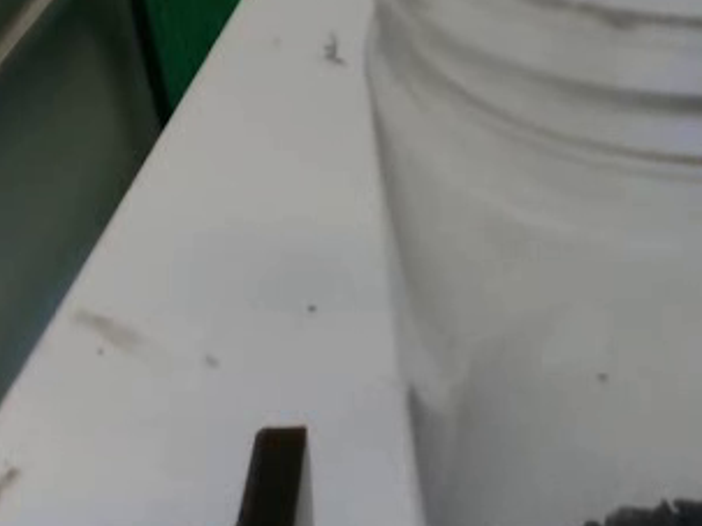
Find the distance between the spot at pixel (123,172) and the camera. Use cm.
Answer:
86.3
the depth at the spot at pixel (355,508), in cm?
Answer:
29.8
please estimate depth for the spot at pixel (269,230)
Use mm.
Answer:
372
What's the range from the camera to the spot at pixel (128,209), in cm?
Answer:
38.5
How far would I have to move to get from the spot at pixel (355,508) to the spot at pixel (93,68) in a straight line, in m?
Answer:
0.551
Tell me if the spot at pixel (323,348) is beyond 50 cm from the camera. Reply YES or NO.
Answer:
NO
